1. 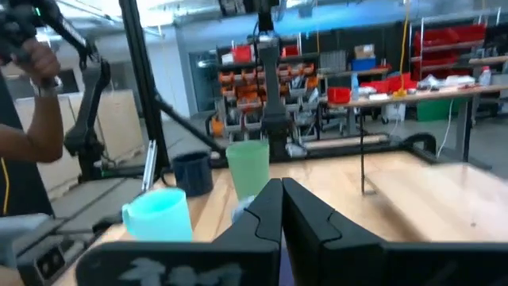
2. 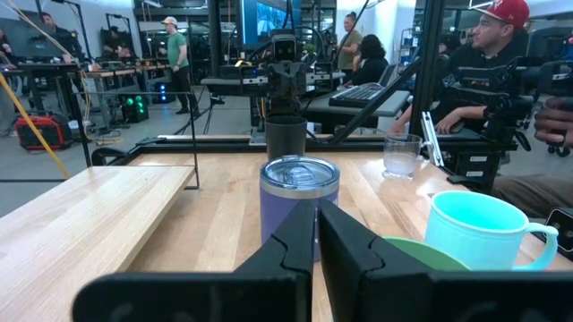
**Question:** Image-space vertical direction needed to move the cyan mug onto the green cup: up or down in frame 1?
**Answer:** up

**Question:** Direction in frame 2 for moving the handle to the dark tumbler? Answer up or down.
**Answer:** up

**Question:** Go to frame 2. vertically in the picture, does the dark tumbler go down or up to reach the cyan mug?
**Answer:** down

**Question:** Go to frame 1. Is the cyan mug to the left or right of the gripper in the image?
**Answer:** left

